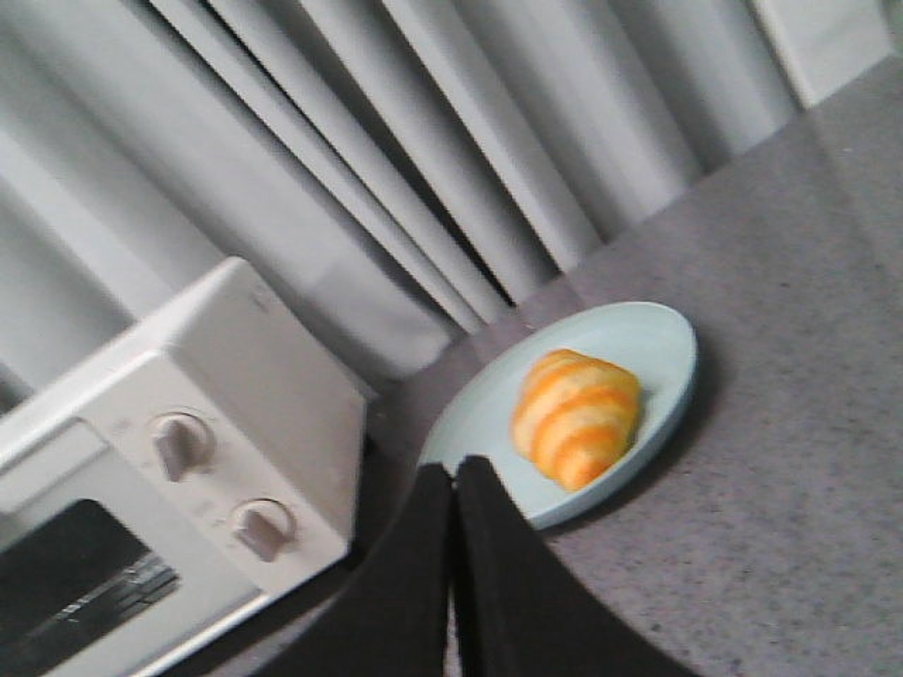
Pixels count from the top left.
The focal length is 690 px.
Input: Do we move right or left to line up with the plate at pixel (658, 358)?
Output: Right
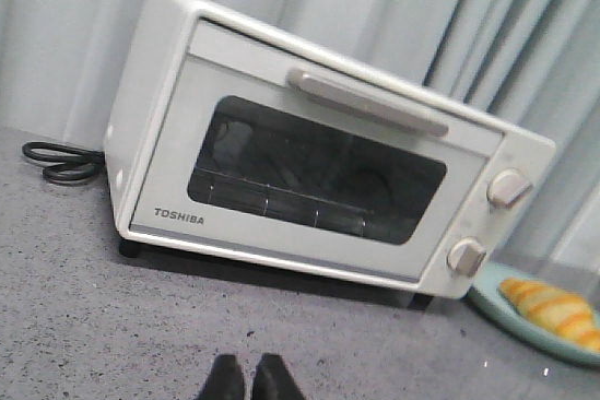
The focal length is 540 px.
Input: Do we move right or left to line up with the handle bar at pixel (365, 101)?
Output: Right
